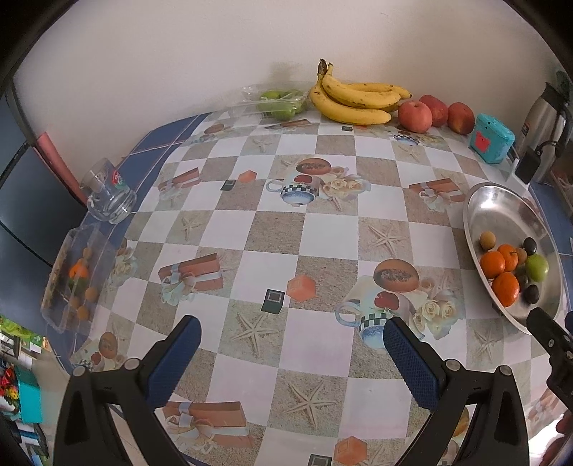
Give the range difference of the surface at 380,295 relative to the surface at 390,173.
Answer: About -3.3 inches.
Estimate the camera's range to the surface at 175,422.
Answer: About 6.5 inches.
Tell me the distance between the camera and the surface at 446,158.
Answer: About 11.8 inches.
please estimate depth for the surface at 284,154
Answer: About 13.6 inches.
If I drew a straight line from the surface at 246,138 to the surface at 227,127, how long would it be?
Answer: About 4.1 inches.
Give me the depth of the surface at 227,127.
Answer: About 17.1 inches.
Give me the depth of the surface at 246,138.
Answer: About 15.1 inches.
